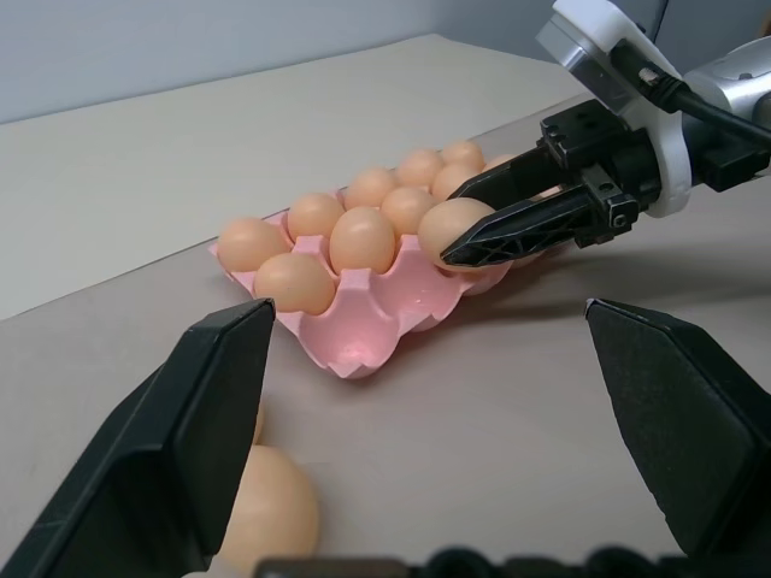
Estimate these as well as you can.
what is distance of the egg @ (363, 241) to the camera 26.8cm
Jaw opening for the egg @ (363, 241)? 3.8cm
